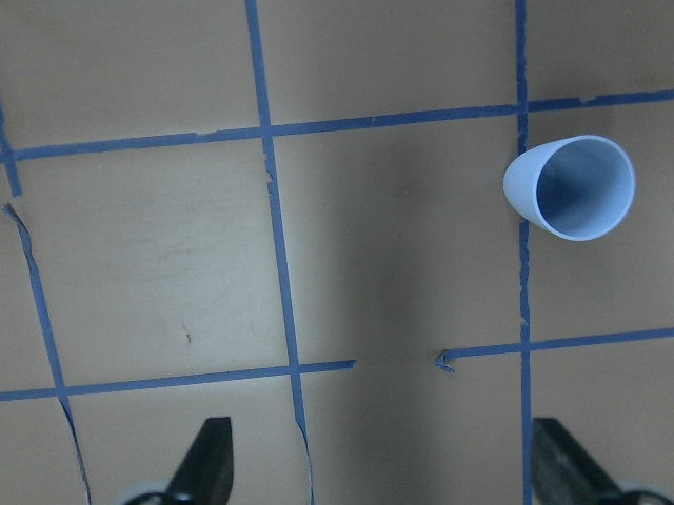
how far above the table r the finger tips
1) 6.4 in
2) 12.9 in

2

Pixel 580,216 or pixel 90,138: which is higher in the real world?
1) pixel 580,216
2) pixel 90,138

1

